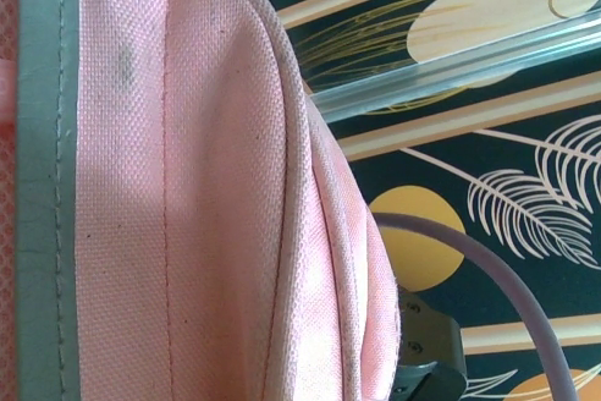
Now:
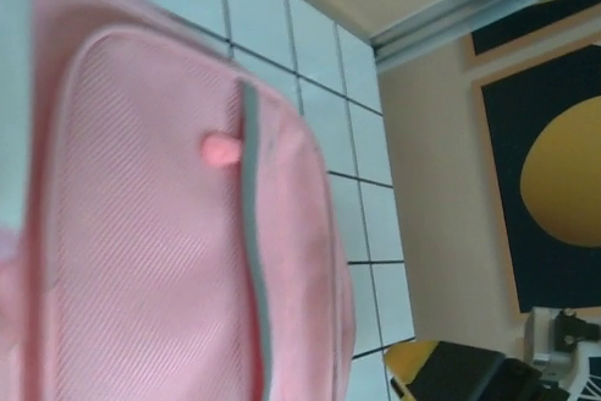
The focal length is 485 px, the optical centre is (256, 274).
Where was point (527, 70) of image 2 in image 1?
[358, 160]
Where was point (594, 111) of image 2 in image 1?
[400, 196]
